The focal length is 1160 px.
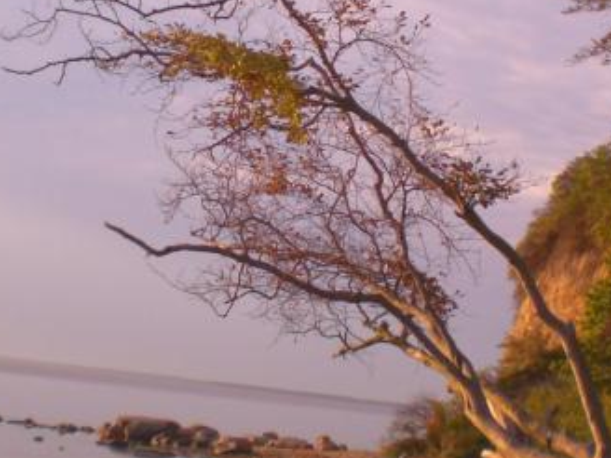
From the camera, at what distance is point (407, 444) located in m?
26.8

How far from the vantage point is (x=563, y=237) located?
32.3 metres

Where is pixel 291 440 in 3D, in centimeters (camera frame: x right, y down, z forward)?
(-34, 573, 3166)

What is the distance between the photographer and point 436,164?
13.7 m

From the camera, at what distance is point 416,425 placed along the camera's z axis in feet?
88.8

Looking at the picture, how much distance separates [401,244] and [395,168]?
0.97m

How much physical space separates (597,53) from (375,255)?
14.7m

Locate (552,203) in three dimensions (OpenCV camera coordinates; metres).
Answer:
(7.07, -0.72, 32.77)

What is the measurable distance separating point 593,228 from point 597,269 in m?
1.50

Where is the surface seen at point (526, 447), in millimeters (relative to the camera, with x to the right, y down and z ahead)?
(2642, 2624, 13670)

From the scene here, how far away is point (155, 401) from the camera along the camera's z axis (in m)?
67.6

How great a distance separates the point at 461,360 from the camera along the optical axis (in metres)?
14.2

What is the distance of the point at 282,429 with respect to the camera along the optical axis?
49.4 m

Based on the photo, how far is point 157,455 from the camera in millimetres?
25991

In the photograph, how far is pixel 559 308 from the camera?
31104mm
